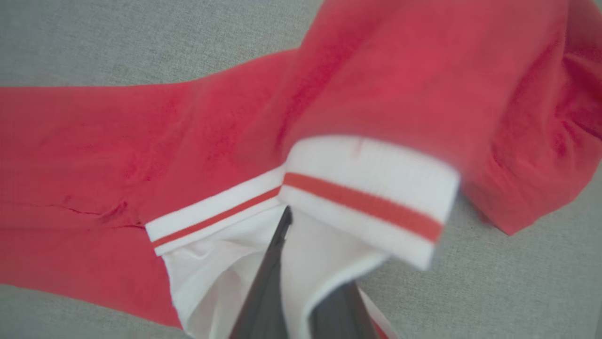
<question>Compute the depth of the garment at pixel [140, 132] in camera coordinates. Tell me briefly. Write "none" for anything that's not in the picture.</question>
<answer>Looking through the camera, the garment at pixel [140, 132] is about 15.8 centimeters away.</answer>
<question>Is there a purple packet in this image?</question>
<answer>No</answer>
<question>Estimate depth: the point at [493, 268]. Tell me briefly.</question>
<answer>The depth of the point at [493, 268] is 16.0 centimeters.</answer>
